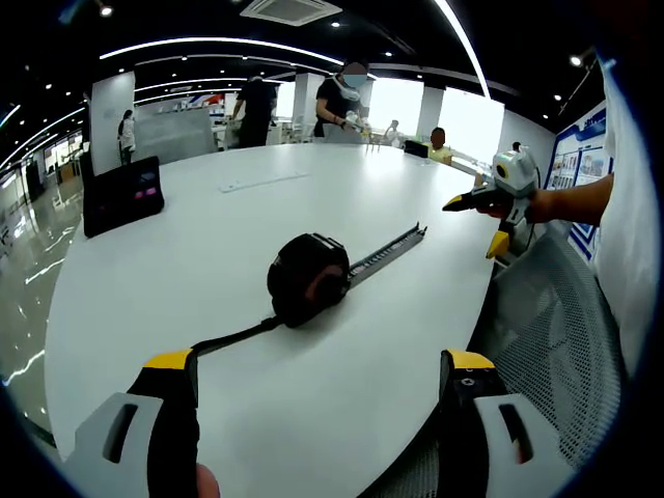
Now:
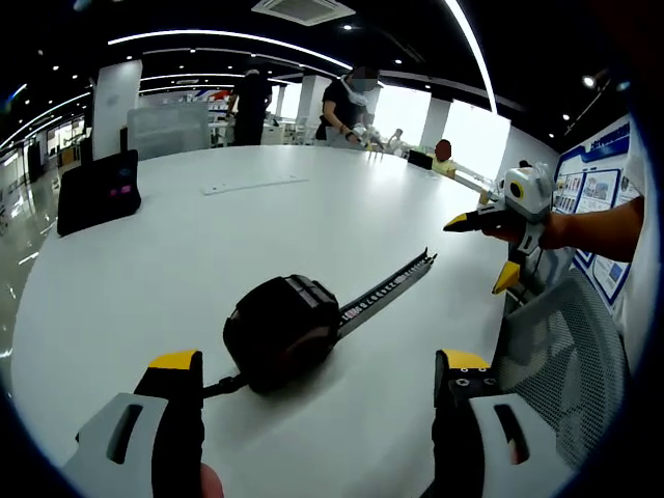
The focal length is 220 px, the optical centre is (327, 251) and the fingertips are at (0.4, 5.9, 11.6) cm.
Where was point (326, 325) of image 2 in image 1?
[340, 266]
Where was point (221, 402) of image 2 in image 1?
[262, 338]
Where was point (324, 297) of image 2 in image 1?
[337, 245]
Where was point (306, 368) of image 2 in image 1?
[325, 309]
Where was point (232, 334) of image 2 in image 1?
[274, 277]
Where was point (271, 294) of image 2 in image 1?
[300, 245]
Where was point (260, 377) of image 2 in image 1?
[291, 310]
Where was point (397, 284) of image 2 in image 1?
[394, 250]
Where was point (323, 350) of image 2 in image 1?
[338, 291]
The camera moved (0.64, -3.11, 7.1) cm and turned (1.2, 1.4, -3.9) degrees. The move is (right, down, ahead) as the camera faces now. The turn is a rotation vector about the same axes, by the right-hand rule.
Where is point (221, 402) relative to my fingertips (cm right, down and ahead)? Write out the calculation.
Match in image 1: (262, 338)
Lens distortion: too large to triangulate
Depth ~ 12.9 cm
Right of the camera ~ -8.4 cm
Down from the camera ~ 12.1 cm
Offset = (right, down, depth) - fingertips = (-8.4, 12.1, 12.9) - (0.4, 5.9, 11.6) = (-8.8, 6.2, 1.3) cm
Would closing now pinch that exact spot? no
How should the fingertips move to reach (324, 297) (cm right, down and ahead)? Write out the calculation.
Match in image 1: (337, 245)
Lens distortion: small
With the camera's turn undone = (337, 245) rotated by (-1.2, -1.4, 3.9) degrees = (332, 250)
Disparity in y = 250 - 297 = -47 px
Pixels from centre = 250 - 251 = -1 px
Depth = (focal length * move down - pixels from centre * move ahead) / disparity = (220 * (-3.11) - (-1) * 7.1) / (-47) = (-684.2 - (-7.1)) / (-47) = -677.1 / (-47) = 14.4 cm
Right of the camera = (x - centre x) * depth / focal length = (324 - 327) * 14.4 / 220 = -0.2 cm
Down from the camera = (y - centre y) * depth / focal length = (297 - 251) * 14.4 / 220 = 3.0 cm
Offset = (right, down, depth) - fingertips = (-0.2, 3.0, 14.4) - (0.4, 5.9, 11.6) = (-0.6, -2.9, 2.8) cm
Would closing now pinch that exact spot? no
